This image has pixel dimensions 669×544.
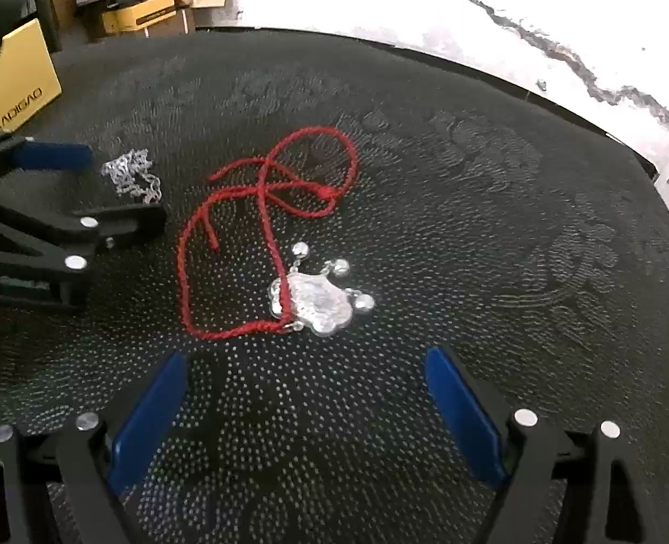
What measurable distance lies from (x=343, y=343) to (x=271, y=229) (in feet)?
0.207

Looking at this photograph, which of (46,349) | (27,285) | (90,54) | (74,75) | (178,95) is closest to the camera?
(27,285)

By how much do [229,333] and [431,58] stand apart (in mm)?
1483

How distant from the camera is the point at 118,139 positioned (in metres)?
0.191

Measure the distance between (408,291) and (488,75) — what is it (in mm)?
1444

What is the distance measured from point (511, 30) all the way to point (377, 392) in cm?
147.2

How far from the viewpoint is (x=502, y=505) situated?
46 mm

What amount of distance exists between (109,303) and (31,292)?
4.5 cm

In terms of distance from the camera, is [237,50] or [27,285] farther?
[237,50]

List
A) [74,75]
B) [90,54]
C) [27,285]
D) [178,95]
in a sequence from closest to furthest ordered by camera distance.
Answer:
[27,285], [178,95], [74,75], [90,54]

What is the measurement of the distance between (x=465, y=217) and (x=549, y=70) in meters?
1.418

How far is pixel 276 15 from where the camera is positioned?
1.212 metres

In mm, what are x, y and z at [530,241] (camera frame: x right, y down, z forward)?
(110, -16, 163)

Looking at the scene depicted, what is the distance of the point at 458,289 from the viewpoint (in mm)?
142

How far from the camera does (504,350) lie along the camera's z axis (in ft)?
0.416

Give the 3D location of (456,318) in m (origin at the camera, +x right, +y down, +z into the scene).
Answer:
(0.052, 0.020, 0.134)

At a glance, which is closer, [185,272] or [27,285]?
[27,285]

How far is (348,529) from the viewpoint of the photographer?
0.285 feet

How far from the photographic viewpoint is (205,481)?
91 mm

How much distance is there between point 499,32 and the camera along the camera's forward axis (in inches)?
37.64

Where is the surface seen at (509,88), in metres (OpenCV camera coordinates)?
(0.770, -0.773, 1.129)

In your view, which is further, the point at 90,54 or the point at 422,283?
the point at 90,54

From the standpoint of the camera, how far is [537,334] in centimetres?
13.2
